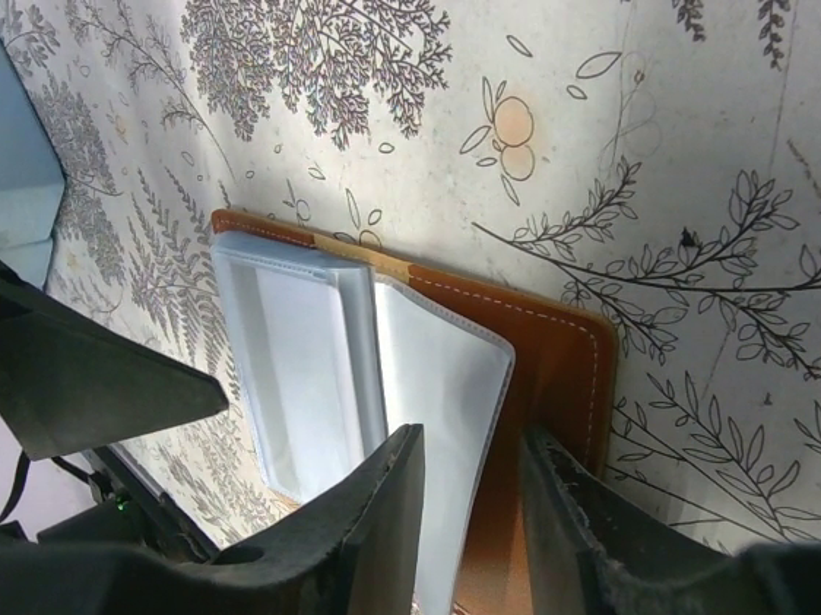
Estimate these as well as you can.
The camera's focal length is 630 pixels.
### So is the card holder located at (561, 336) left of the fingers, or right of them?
right

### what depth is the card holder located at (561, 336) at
approximately 5.4 inches

